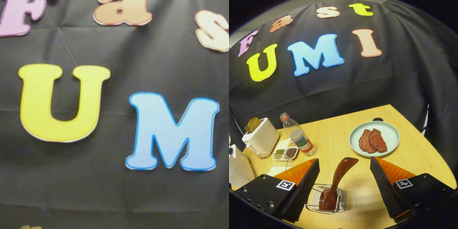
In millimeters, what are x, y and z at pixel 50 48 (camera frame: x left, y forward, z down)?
(272, 968, -333)

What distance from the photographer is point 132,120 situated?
0.926 metres

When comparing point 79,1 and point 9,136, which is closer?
point 9,136

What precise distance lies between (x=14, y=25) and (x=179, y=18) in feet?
2.505

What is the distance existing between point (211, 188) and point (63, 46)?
3.056 feet

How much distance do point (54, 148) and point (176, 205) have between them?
0.564 m

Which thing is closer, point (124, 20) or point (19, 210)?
point (19, 210)

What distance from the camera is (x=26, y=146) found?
0.892 metres

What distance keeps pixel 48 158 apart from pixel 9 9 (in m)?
0.860

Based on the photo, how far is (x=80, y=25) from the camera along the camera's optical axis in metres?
0.994

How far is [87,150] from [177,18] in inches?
31.37

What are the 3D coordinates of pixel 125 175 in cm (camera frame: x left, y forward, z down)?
(-4.6, 89.3, 27.1)

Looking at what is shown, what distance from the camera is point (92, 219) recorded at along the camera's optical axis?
864 millimetres

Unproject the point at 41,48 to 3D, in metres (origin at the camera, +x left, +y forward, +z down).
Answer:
(0.311, 0.965, -0.336)

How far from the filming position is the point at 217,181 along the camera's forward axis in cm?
89.0

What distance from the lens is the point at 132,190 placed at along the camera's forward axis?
34.80 inches

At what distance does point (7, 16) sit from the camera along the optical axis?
98.4 centimetres

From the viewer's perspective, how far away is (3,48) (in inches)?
37.45

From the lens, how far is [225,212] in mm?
870

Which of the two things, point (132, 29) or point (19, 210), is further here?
point (132, 29)

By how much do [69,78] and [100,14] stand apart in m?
0.384
